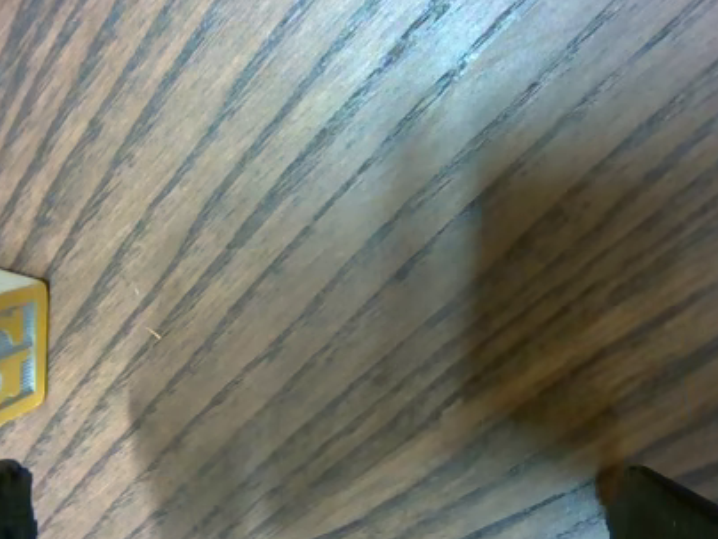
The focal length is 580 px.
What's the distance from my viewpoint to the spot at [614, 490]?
Approx. 0.100m

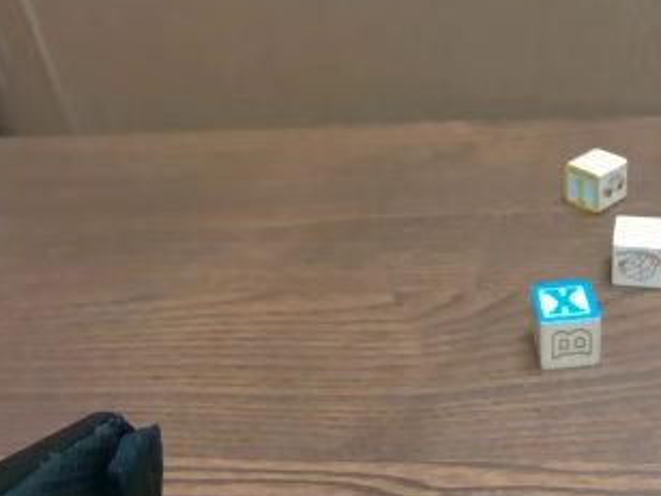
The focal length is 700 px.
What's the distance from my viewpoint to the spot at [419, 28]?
Approx. 0.605m

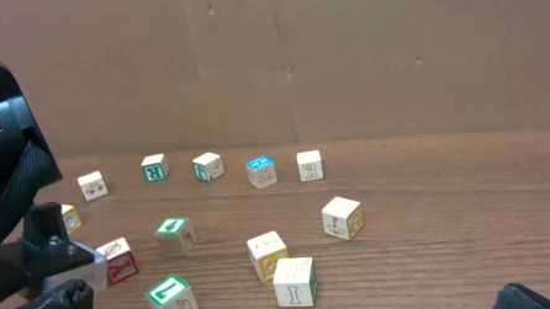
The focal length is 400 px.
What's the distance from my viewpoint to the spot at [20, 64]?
Approx. 0.761m

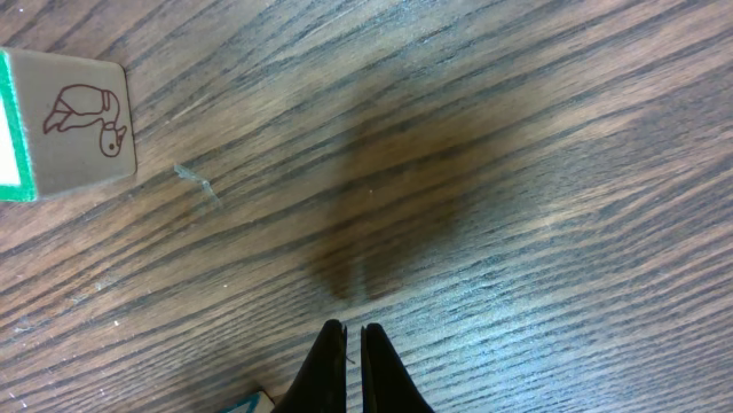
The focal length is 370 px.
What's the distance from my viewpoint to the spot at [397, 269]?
Approx. 0.106m

